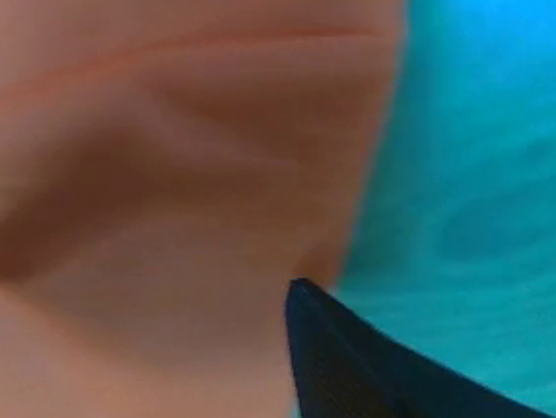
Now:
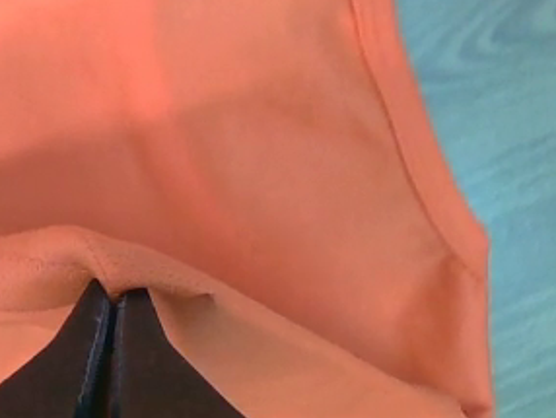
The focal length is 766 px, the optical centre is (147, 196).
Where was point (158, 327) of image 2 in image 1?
on the gripper
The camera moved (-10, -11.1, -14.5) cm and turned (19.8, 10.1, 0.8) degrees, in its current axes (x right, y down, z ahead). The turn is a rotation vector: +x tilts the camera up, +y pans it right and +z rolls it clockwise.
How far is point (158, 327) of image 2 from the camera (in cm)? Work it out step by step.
Same point in image 1: it moves with the camera, so can't triangulate
Estimated depth ≈ 11.7 cm
